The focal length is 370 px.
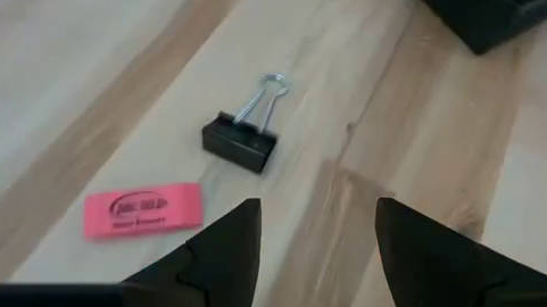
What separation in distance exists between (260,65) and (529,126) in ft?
0.506

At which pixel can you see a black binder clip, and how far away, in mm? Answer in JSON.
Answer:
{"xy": [242, 140], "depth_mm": 176}

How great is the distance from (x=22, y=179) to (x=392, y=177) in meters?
0.178

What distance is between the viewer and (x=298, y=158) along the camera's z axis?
18.5cm

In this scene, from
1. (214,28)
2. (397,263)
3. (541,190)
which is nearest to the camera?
(397,263)

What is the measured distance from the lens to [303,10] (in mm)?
228

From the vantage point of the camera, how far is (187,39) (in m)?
0.215

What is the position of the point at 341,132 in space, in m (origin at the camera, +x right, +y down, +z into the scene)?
(0.036, -0.011, 0.193)

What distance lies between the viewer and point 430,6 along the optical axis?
0.759ft

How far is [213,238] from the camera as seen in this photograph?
0.258ft

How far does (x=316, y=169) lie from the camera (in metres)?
0.183

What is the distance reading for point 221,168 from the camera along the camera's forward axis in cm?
18.1

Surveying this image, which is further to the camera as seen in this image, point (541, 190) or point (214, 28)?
point (214, 28)

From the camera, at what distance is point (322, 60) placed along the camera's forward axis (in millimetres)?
212

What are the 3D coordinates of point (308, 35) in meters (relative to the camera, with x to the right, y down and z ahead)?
(0.021, -0.071, 0.220)

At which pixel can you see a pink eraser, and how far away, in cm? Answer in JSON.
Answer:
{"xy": [143, 209], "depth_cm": 16.4}

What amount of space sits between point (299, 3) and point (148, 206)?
0.153m

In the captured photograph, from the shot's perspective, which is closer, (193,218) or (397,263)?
(397,263)

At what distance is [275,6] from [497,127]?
0.486 feet
